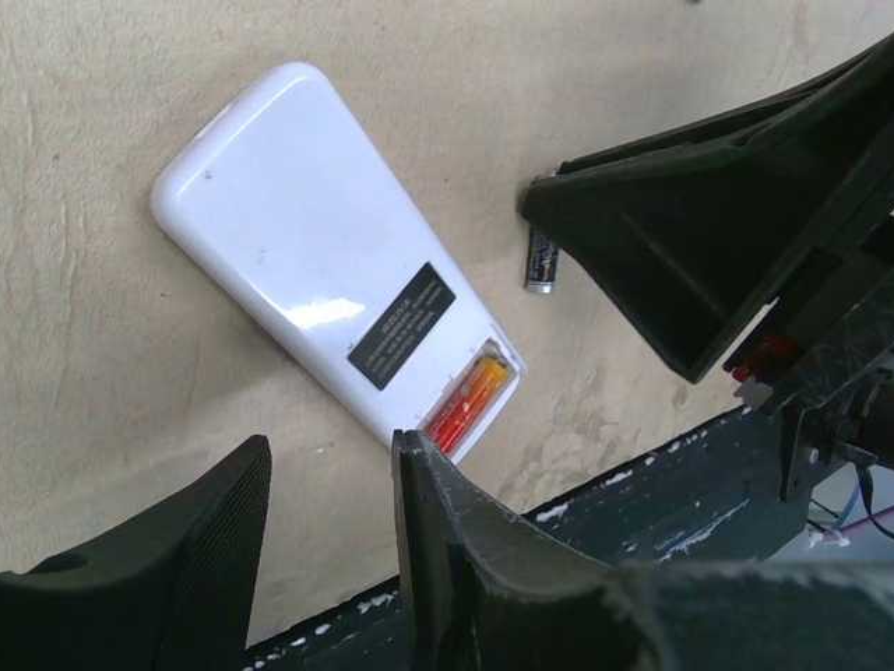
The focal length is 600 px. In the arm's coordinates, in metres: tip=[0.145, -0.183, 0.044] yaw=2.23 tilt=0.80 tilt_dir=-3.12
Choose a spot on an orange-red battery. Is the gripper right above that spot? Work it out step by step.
Orange-red battery: at (458, 413)
Where the gripper would land: (278, 397)
Error right in the picture ≈ 0.058 m
Error up in the picture ≈ -0.011 m
Picture right, in the arm's axes = (cos(yaw), sin(yaw)) = (cos(2.23), sin(2.23)) = (-0.612, 0.790)
Picture up, in the arm's axes = (-sin(yaw), cos(yaw)) = (-0.790, -0.612)
Move = error right * picture right + error up * picture up = 0.058 * (-0.612, 0.790) + (-0.011) * (-0.790, -0.612) = (-0.027, 0.053) m
Goal = tip + move = (0.145, -0.183) + (-0.027, 0.053) = (0.118, -0.130) m
Length of the move = sqrt((-0.027)^2 + 0.053^2) = 0.059 m
Lined up (within 0.02 m)? 0.059 >= 0.02, so no
